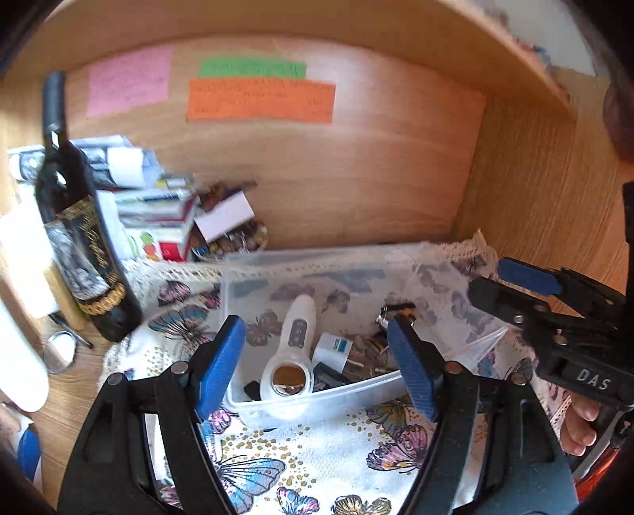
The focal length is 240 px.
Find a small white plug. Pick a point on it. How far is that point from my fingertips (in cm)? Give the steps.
Where the fingertips would meet: pixel (317, 319), depth ≈ 13.1 cm
Small white plug: pixel (333, 349), depth ≈ 19.5 cm
Ahead = object depth − fingertip depth = 19.5 − 13.1 = 6.4 cm
Right of the fingertips ≈ 1.4 cm
Down from the fingertips ≈ 4.4 cm
Distance = √(ahead² + right² + down²) = √(6.4² + 1.4² + 4.4²) = 7.9 cm
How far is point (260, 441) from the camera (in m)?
0.15
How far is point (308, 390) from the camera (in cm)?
16.8
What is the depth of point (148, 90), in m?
0.21
